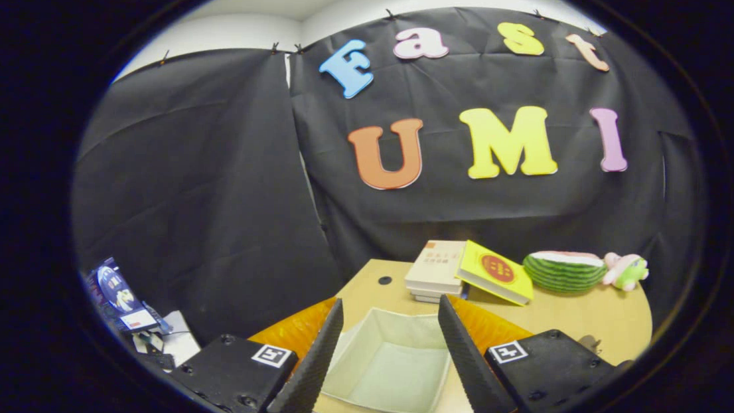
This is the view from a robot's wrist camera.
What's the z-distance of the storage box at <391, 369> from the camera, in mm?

Somewhere near 366 millimeters.

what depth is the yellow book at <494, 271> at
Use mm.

Maybe 525 millimeters.

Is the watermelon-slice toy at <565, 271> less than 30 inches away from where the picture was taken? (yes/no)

yes

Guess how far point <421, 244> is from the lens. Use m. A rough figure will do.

Depth: 0.92 meters.

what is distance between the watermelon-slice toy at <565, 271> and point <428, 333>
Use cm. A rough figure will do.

44 centimeters

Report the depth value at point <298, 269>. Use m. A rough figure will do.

About 0.99 meters from the camera.

